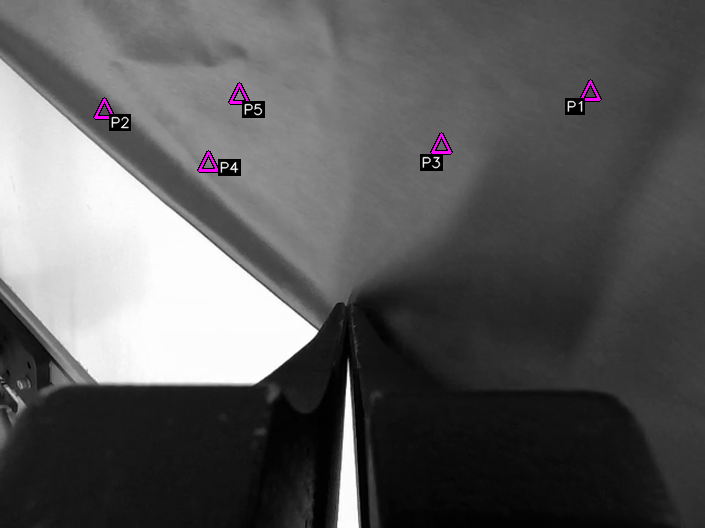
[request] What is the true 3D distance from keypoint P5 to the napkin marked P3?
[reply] 8.0 cm
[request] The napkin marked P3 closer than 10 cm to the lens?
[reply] no
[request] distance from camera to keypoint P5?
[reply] 15.5 cm
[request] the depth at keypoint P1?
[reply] 9.8 cm
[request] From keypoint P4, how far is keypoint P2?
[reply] 7.9 cm
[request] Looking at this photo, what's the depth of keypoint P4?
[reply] 17.4 cm
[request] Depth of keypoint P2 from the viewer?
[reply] 20.8 cm
